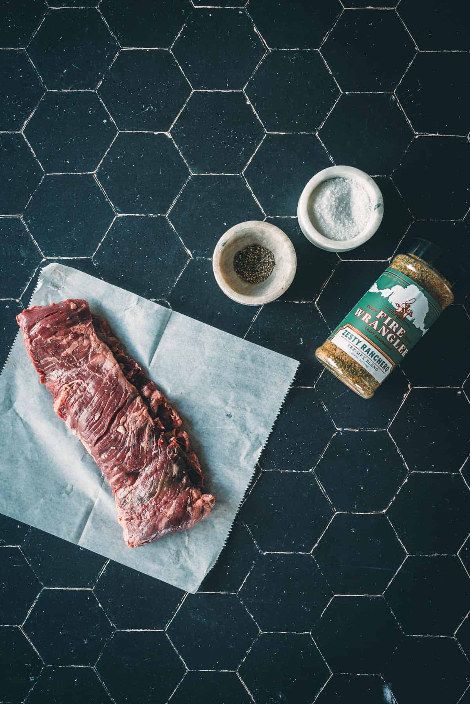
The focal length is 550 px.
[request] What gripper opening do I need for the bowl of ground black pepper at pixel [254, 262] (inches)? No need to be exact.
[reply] Looks like 3 inches.
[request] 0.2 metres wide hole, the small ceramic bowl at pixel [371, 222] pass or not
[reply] Yes
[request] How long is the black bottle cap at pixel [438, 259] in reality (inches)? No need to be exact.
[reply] About 2 inches.
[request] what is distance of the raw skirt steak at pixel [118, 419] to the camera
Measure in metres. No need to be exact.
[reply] 0.48 metres.
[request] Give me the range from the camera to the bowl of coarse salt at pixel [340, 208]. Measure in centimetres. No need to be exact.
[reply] Around 48 centimetres.
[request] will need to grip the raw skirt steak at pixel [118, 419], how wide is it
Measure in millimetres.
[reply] Best guess: 80 millimetres.
